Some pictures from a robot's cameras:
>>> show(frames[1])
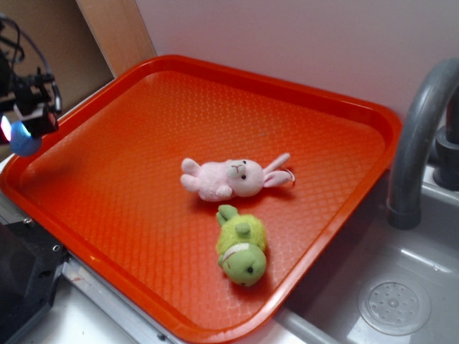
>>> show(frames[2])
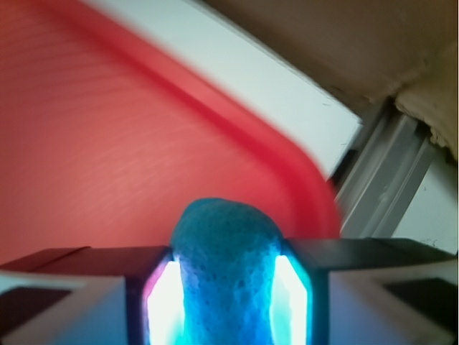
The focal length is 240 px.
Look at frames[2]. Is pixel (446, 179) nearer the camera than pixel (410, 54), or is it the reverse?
pixel (410, 54)
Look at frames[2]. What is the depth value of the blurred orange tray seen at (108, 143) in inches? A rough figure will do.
5
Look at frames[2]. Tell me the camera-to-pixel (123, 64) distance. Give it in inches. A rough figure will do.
5
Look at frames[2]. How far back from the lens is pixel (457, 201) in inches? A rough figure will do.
6
